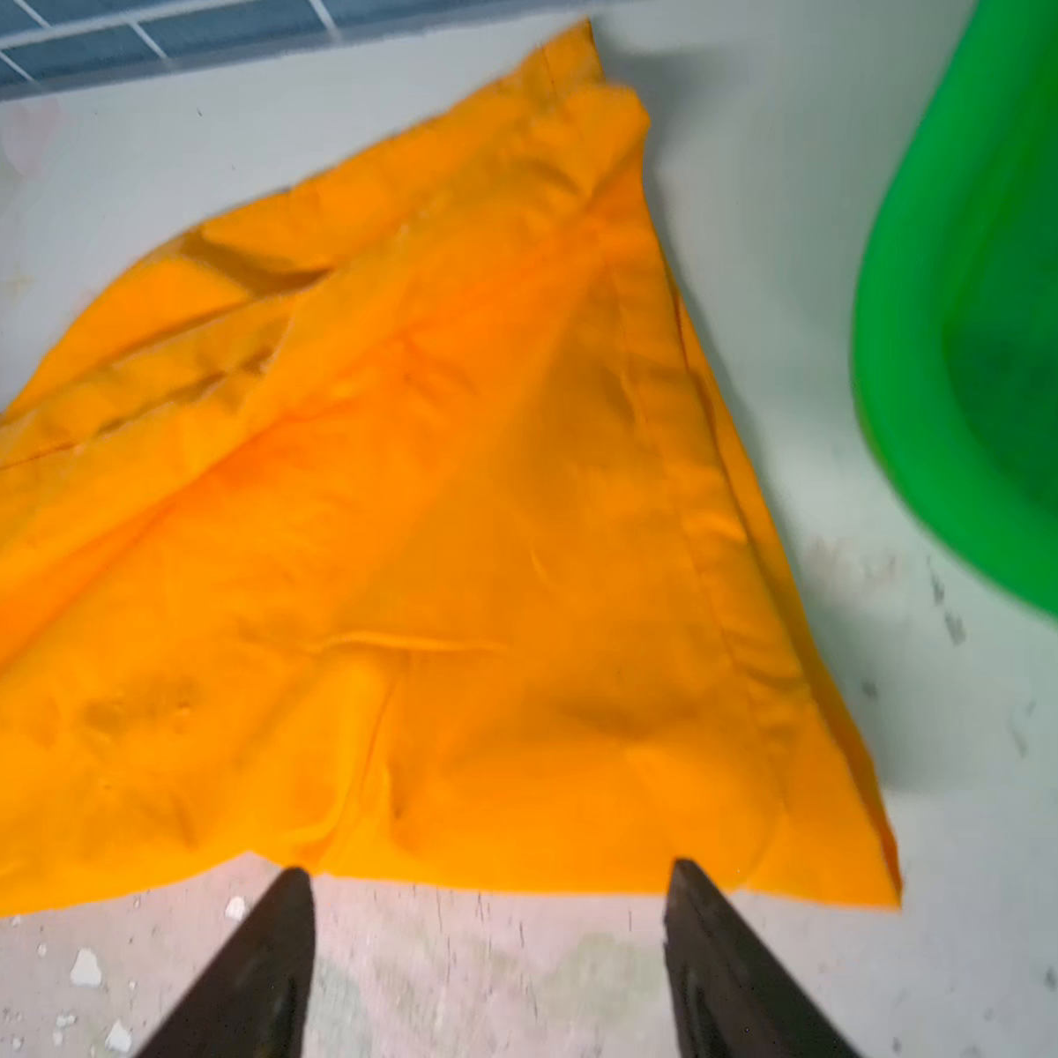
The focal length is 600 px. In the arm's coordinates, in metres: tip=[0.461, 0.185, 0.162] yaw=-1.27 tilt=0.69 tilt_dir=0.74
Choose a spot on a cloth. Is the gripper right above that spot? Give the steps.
Cloth: pixel (338, 589)
Spot straight below the gripper: (582, 757)
Offset right in the image: about -0.100 m
Offset up in the image: about 0.056 m
Image right, in the arm's axes = (cos(yaw), sin(yaw)) = (cos(-1.27), sin(-1.27)) = (0.296, -0.955)
Image up, in the arm's axes = (-sin(yaw), cos(yaw)) = (0.955, 0.296)
Move = offset right * image right + offset up * image up = -0.100 * (0.296, -0.955) + 0.056 * (0.955, 0.296) = (0.024, 0.112) m
New position = tip + move = (0.461, 0.185) + (0.024, 0.112) = (0.485, 0.297) m
Length of the move = sqrt(0.024^2 + 0.112^2) = 0.115 m
Lined up (within 0.02 m)? 0.115 >= 0.02, so no
